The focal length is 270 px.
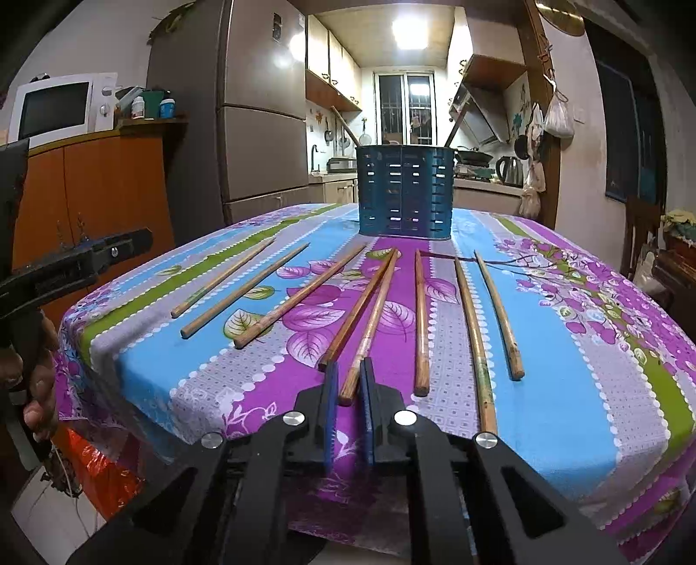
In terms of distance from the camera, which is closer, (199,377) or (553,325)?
(199,377)

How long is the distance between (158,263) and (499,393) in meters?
0.460

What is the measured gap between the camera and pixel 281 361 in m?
0.147

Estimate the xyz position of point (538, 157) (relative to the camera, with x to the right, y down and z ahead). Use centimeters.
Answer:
(103.1, -74.8, 102.1)

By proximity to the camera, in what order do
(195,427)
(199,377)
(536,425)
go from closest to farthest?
(536,425)
(195,427)
(199,377)

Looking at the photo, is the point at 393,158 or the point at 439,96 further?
the point at 439,96

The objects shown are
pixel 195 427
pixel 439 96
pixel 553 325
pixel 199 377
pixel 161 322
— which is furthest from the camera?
pixel 439 96

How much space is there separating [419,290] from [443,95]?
3672 mm

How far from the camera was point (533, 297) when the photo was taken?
0.660ft

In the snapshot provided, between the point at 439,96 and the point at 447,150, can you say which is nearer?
the point at 447,150

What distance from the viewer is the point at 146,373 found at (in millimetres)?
130

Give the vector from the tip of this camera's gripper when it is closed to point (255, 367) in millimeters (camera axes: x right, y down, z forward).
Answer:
(-53, 3, 13)

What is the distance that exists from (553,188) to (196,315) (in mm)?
1554

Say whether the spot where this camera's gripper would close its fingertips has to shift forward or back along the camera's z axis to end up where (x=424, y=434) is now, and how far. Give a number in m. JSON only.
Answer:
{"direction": "back", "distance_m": 0.059}

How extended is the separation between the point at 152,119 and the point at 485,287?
3.393ft

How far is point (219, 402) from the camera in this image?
11.5cm

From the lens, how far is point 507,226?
0.499 metres

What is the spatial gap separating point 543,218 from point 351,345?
150.3cm

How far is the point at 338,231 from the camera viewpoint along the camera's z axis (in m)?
0.440

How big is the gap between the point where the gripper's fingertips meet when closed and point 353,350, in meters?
0.026

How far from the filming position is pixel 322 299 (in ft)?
0.712

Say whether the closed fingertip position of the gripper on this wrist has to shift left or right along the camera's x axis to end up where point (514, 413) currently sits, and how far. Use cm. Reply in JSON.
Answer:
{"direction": "right", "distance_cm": 7.8}

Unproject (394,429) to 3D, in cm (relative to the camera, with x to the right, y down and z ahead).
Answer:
(1.5, 4.2, 7.6)

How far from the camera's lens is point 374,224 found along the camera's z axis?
39.9 cm

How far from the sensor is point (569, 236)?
1.052 metres

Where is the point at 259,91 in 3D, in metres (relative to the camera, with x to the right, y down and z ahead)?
(-0.329, -0.780, 0.757)

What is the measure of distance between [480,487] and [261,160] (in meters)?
1.073
